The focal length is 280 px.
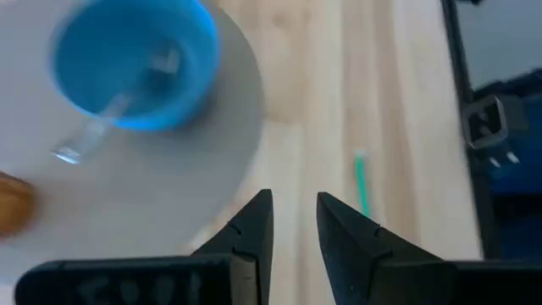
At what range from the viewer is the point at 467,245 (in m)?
0.277

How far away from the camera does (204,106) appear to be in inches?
12.25

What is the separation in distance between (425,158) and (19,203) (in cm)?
40.9

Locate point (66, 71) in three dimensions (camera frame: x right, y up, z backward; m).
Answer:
(-0.188, 0.076, -0.246)

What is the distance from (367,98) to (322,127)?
0.068 metres

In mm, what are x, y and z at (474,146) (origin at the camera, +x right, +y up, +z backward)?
(216, 10, -291)

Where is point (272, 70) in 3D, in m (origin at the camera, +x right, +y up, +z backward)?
(-0.001, 0.101, -0.330)

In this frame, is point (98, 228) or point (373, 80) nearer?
point (98, 228)

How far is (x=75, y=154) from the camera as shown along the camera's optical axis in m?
0.288

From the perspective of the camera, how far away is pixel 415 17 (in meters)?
0.365

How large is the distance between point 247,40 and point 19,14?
28.3cm

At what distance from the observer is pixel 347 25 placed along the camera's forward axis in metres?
0.355

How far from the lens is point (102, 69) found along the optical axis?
281 mm

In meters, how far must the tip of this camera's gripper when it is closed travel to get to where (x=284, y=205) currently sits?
0.175

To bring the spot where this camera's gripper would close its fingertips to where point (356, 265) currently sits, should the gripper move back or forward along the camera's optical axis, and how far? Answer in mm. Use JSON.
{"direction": "back", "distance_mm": 41}

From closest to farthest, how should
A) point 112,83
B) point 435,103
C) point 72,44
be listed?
point 72,44, point 112,83, point 435,103

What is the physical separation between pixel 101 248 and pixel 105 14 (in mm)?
231

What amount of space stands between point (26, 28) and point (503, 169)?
1.853 ft

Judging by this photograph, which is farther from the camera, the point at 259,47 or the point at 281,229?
the point at 259,47

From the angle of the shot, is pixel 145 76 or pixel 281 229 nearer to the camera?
pixel 281 229

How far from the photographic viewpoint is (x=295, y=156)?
0.298 meters

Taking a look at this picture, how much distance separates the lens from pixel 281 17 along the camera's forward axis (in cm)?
35.5

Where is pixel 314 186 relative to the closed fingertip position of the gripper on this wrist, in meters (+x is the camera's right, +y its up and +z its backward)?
(0.033, -0.014, -0.179)

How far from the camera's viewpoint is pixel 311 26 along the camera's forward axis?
35.2 centimetres

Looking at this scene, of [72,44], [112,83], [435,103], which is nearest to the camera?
[72,44]

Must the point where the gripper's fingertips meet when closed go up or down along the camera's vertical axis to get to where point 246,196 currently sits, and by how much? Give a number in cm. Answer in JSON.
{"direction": "down", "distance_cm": 2.4}

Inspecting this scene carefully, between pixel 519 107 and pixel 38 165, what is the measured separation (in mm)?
491
